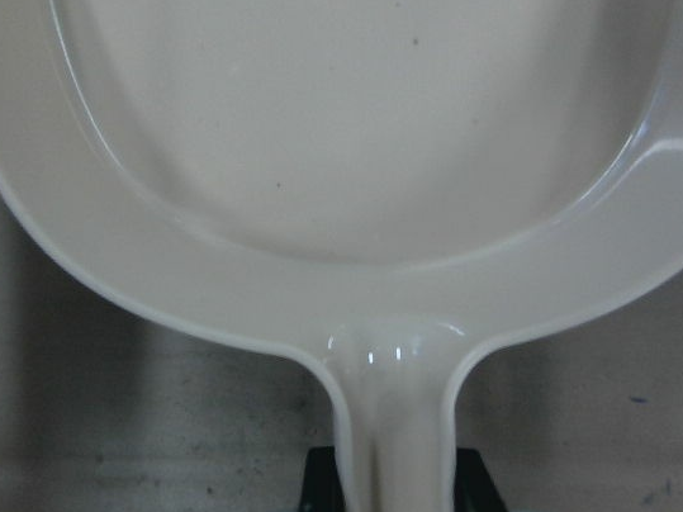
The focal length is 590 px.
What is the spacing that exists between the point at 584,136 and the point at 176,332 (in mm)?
168

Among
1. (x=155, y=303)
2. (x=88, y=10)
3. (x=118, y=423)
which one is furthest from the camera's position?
(x=118, y=423)

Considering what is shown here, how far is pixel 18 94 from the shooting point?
182mm

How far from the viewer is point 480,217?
20.4cm

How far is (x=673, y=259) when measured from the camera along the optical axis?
0.526 ft

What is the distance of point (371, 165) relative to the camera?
207 mm

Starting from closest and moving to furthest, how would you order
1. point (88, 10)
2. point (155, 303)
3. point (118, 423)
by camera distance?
point (155, 303), point (88, 10), point (118, 423)

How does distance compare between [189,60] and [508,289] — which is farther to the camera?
[189,60]

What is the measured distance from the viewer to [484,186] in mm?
205

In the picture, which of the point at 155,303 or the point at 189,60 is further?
the point at 189,60

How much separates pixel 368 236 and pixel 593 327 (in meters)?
0.100

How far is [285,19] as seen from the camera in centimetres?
20.2

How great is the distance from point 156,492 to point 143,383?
46 mm

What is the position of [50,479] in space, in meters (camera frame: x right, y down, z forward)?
(-0.119, 0.092, 0.239)

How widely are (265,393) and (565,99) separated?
0.157 m

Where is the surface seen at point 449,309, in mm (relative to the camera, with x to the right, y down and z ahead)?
(31, 16, 169)

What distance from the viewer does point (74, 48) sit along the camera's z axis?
0.663 feet

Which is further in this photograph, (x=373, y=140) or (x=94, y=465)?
(x=94, y=465)

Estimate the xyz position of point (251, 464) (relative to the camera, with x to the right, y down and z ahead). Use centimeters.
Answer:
(-3.7, 8.5, 23.7)

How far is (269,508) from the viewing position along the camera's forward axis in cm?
23.9

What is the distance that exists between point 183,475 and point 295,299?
0.103 m

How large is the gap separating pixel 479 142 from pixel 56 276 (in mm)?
168

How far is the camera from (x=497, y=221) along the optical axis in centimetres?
20.4
